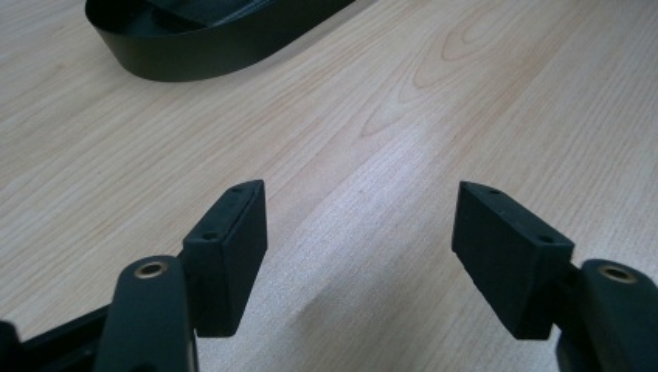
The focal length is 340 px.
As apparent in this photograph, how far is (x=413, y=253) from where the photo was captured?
0.13m

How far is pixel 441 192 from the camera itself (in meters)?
0.14

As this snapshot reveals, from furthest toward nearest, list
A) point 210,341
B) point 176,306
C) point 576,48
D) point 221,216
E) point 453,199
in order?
point 576,48, point 453,199, point 210,341, point 221,216, point 176,306

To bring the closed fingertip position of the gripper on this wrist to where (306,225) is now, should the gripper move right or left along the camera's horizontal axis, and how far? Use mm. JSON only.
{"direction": "left", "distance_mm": 19}

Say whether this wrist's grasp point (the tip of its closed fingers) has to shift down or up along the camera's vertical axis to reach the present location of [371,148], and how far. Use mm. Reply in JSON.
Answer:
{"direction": "up", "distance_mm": 26}

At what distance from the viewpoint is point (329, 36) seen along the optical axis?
225mm

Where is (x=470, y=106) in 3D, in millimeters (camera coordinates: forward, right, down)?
(172, 73, -41)

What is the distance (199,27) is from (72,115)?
0.10 metres

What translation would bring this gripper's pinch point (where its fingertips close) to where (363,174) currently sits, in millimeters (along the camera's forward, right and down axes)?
(41, 6, -13)

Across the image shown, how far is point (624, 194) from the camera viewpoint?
0.13m

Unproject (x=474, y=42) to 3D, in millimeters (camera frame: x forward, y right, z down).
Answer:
(203, 88, -87)

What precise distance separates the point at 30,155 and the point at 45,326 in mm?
111

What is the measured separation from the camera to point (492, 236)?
0.08m

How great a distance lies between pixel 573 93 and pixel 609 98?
0.60 inches

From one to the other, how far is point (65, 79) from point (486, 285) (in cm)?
28.5

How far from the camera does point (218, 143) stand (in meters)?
0.18

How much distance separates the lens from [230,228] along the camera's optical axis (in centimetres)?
7.3

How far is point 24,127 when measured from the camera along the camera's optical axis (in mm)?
205

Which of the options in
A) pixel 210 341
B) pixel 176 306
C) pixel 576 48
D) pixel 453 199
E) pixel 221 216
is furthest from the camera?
pixel 576 48

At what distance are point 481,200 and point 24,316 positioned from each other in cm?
17.2

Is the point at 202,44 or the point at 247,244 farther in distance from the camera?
the point at 202,44

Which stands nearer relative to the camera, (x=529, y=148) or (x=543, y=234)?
(x=543, y=234)

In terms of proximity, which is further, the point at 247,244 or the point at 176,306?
the point at 247,244

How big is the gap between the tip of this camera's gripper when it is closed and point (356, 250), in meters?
0.03

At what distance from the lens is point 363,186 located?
0.15 m

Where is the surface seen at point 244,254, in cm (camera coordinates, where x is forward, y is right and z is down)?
(8.1, -2.0, 1.6)

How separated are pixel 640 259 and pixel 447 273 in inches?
2.62
